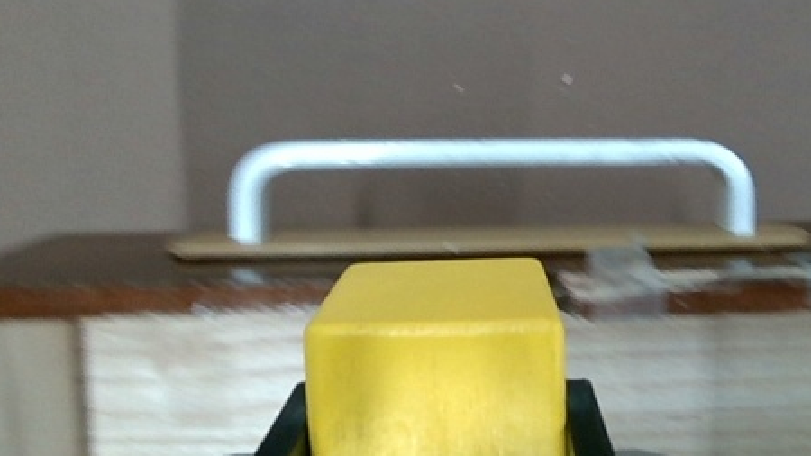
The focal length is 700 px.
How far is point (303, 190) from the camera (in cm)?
35.6
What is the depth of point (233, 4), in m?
0.341
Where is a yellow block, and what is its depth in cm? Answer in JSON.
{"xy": [433, 410], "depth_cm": 13.5}
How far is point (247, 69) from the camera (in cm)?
34.7
